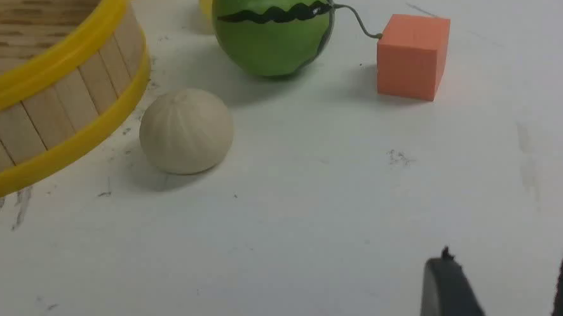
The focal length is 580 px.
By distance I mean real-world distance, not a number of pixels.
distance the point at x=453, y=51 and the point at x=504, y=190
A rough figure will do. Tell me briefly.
Roughly 12 centimetres.
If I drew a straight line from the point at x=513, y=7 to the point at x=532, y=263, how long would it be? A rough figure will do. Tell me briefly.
About 21 centimetres.
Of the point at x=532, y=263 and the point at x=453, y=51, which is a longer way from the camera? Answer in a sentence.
That would be the point at x=453, y=51.
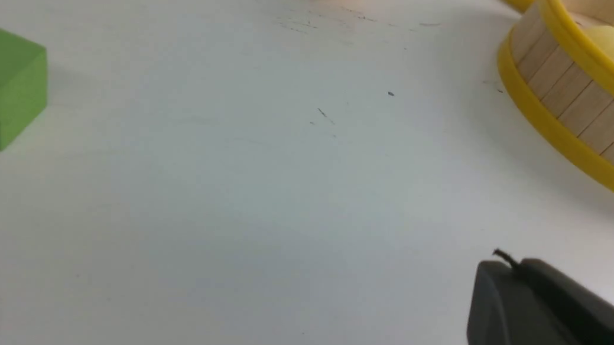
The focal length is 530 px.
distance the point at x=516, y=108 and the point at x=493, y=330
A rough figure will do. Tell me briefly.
Roughly 32 centimetres.
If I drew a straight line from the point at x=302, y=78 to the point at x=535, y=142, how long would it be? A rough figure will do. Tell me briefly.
About 17 centimetres.
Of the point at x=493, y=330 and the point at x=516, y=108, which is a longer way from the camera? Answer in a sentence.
That would be the point at x=516, y=108.
